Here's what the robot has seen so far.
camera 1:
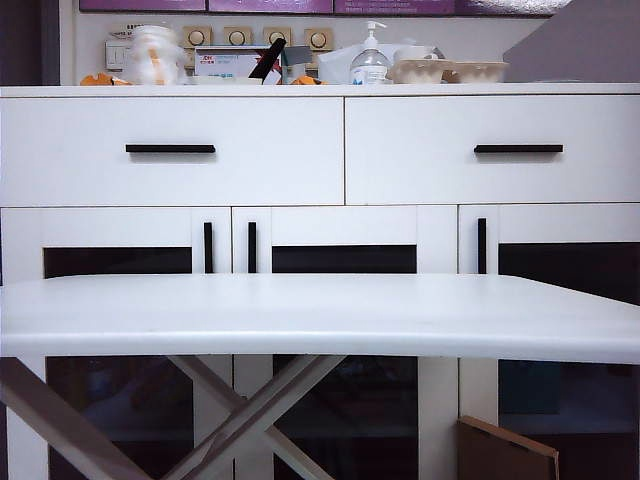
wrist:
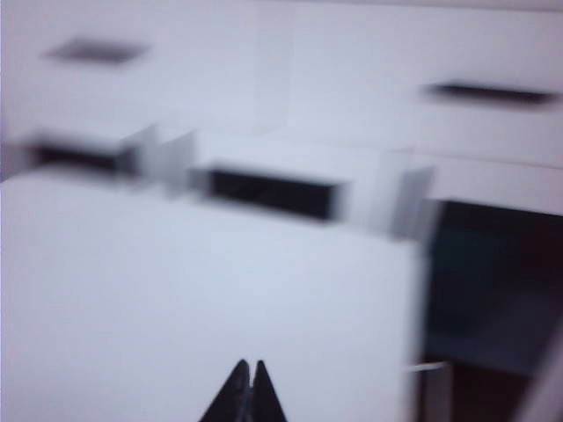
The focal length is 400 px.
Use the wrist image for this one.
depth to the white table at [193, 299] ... 47.6 centimeters.
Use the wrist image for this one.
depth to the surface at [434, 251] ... 66.4 centimeters.
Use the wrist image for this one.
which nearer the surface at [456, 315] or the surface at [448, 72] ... The surface at [448, 72].
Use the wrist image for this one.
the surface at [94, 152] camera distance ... 77.8 centimeters.
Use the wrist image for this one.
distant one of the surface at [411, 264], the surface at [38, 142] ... The surface at [38, 142].
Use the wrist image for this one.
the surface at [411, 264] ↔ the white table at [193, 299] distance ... 29.1 centimeters.
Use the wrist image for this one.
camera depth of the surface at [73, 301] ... 46.7 centimeters.
